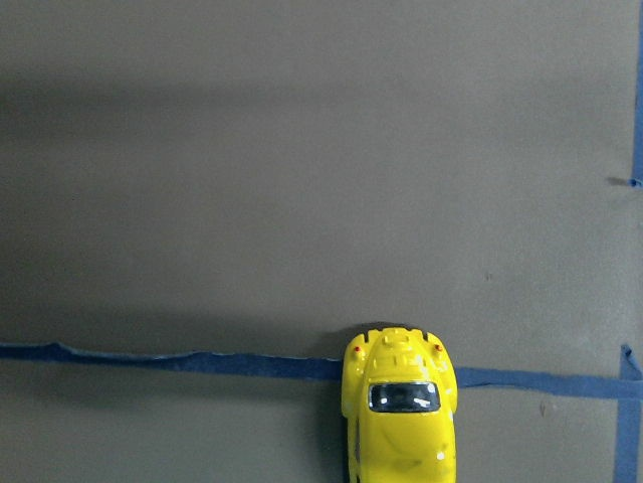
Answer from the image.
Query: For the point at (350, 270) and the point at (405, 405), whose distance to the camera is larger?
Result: point at (350, 270)
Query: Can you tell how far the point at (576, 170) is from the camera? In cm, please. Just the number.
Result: 20.3
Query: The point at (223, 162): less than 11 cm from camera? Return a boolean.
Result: False
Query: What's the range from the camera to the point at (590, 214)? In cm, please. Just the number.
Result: 20.3
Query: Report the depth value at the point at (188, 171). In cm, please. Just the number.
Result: 21.0
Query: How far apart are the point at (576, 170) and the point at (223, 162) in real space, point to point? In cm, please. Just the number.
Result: 15.5
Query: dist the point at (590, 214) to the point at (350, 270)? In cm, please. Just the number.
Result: 10.7
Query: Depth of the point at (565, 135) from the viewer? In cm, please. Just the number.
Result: 20.3
